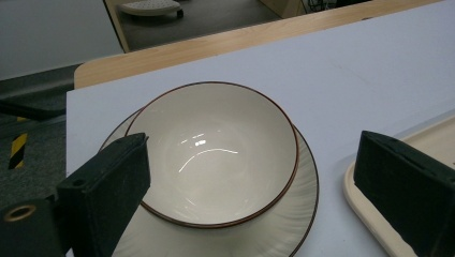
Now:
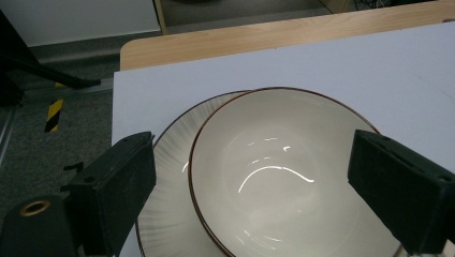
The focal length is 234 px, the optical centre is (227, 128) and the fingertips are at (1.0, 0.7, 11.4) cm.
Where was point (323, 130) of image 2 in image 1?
[249, 115]
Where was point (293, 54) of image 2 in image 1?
[232, 58]
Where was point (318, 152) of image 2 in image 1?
[247, 135]
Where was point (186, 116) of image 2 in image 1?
[130, 118]
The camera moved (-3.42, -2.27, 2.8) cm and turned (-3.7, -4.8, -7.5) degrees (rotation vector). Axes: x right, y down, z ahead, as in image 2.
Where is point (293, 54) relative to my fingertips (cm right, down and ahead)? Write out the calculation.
Same point in image 1: (232, 58)
Lens distortion: small
With the camera's turn undone = (232, 58) rotated by (3.7, 4.8, 7.5) degrees = (262, 43)
Parallax in x = 262 - 293 = -31 px
Pixels from centre = 262 - 227 = 35 px
Depth = (focal length * move right - pixels from centre * move ahead) / parallax = (234 * (-3.42) - 35 * 2.8) / (-31) = (-800.28 - 98) / (-31) = -898.28 / (-31) = 29.0 cm
Right of the camera = (x - centre x) * depth / focal length = (293 - 227) * 29.0 / 234 = 8.2 cm
Down from the camera = (y - centre y) * depth / focal length = (54 - 128) * 29.0 / 234 = -9.2 cm
From the fingertips = (right, down, depth) - fingertips = (8.2, -9.2, 29.0) - (1.0, 0.7, 11.4) = (7.2, -9.9, 17.6) cm
Between the fingers? no
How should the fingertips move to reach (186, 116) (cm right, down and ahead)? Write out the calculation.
Same point in image 1: (130, 118)
Lens distortion: small
With the camera's turn undone = (130, 118) rotated by (3.7, 4.8, 7.5) degrees = (155, 92)
Parallax in x = 155 - 186 = -31 px
Pixels from centre = 155 - 227 = -72 px
Depth = (focal length * move right - pixels from centre * move ahead) / parallax = (234 * (-3.42) - (-72) * 2.8) / (-31) = (-800.28 - (-201.6)) / (-31) = -598.68 / (-31) = 19.3 cm
Right of the camera = (x - centre x) * depth / focal length = (186 - 227) * 19.3 / 234 = -3.4 cm
Down from the camera = (y - centre y) * depth / focal length = (116 - 128) * 19.3 / 234 = -1.0 cm
From the fingertips = (right, down, depth) - fingertips = (-3.4, -1.0, 19.3) - (1.0, 0.7, 11.4) = (-4.4, -1.7, 7.9) cm
Between the fingers? no
